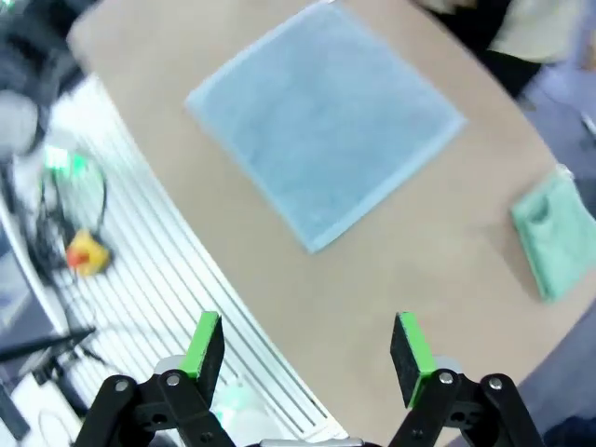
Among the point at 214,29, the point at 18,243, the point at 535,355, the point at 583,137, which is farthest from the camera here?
the point at 583,137

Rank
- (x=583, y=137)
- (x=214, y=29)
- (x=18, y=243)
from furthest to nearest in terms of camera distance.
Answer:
1. (x=583, y=137)
2. (x=18, y=243)
3. (x=214, y=29)

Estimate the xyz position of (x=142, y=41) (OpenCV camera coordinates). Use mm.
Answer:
(-314, -375, 547)

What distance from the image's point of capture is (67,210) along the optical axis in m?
0.669

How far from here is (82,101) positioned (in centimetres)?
69.4

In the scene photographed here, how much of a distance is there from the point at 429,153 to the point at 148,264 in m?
0.576

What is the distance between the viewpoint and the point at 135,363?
63.6 cm

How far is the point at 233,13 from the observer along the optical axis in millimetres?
539

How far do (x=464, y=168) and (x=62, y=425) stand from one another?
41.62 inches

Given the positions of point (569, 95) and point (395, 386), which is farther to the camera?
point (569, 95)

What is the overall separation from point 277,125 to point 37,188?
0.595 meters

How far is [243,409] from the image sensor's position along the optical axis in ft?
1.943

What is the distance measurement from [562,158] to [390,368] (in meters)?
1.595

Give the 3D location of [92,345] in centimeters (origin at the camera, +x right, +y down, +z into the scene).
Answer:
(-47.8, 27.1, 64.4)

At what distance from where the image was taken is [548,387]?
126.2cm

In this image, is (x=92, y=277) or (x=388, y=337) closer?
(x=388, y=337)

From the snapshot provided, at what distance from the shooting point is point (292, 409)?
23.95 inches

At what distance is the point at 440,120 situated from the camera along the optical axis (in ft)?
1.644

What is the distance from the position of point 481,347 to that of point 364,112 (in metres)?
0.430

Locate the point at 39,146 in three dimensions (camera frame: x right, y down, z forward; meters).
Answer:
(-0.562, -0.178, 0.558)

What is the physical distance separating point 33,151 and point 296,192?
58.6cm

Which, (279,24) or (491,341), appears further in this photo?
(279,24)

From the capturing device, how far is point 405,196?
0.496 meters
